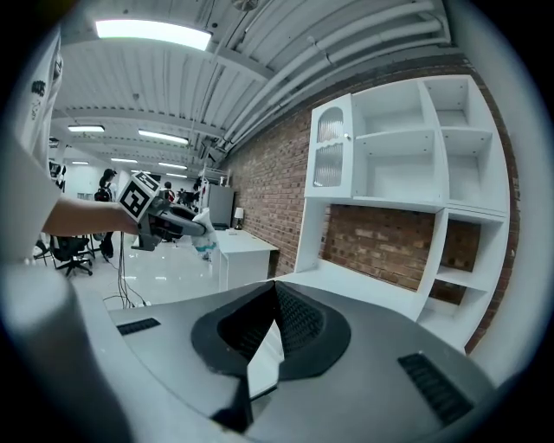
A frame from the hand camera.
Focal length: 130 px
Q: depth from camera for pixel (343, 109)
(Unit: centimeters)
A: 57.5
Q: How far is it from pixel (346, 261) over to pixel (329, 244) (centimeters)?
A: 18.8
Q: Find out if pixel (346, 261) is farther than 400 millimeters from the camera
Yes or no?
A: yes
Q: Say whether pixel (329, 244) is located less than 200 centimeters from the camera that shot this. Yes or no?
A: yes
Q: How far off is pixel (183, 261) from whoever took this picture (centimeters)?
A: 209.3
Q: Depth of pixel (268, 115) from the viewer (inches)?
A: 60.4
